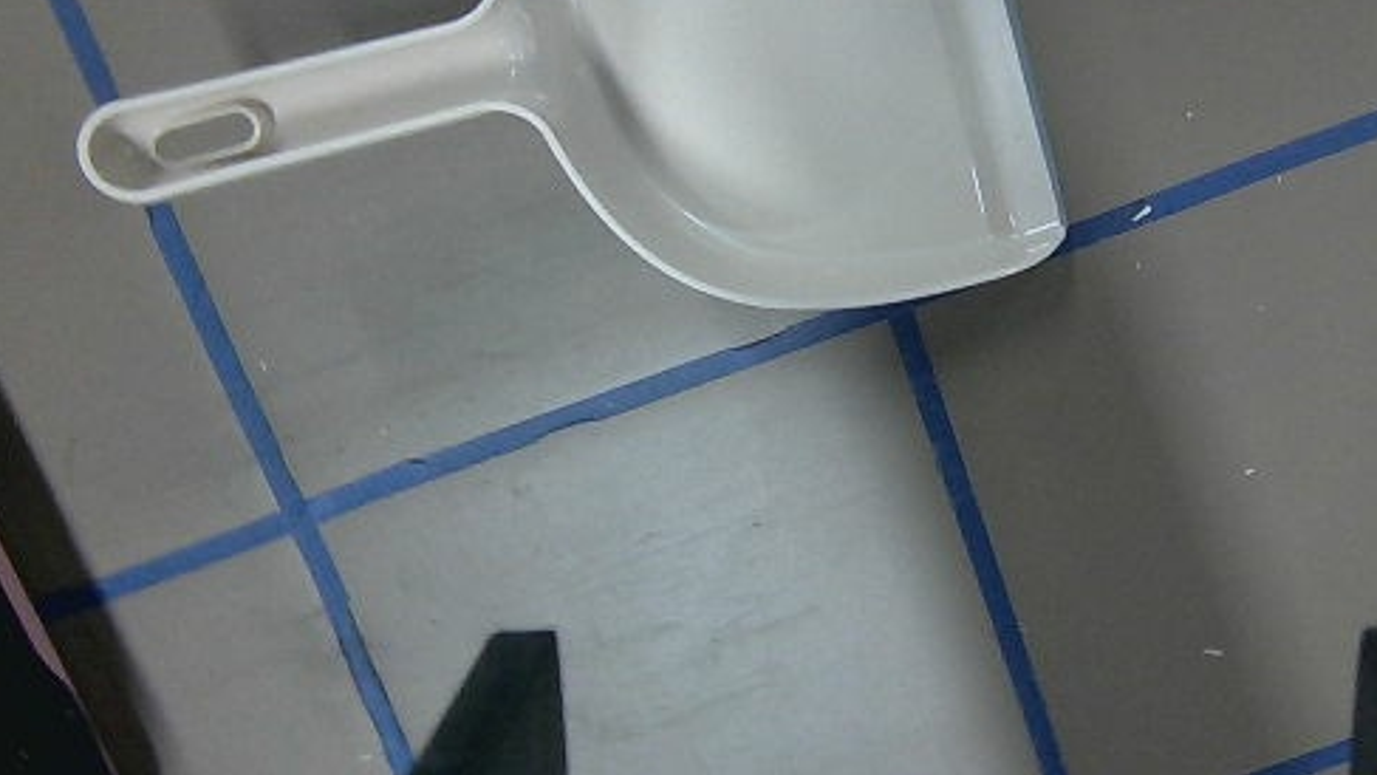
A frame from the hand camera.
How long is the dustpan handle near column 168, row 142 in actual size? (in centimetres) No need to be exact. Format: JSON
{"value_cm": 13}
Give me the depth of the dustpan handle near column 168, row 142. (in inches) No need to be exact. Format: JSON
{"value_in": 16}
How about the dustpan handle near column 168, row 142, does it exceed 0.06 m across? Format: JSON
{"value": false}
